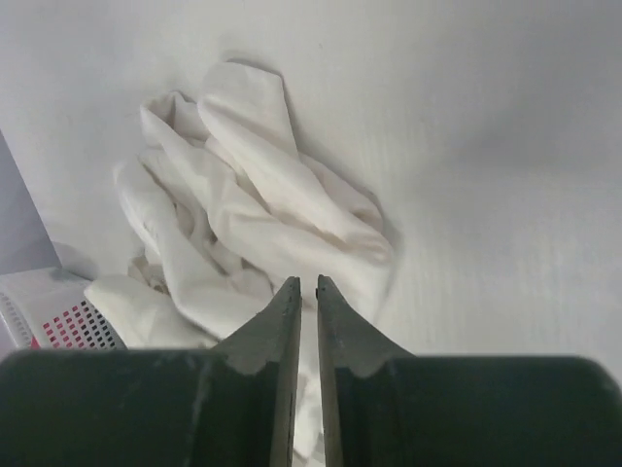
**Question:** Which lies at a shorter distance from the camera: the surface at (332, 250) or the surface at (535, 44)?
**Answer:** the surface at (535, 44)

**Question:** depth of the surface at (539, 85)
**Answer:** 6.1 in

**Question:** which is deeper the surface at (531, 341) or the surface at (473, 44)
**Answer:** the surface at (531, 341)

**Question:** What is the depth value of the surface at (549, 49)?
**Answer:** 5.8 in

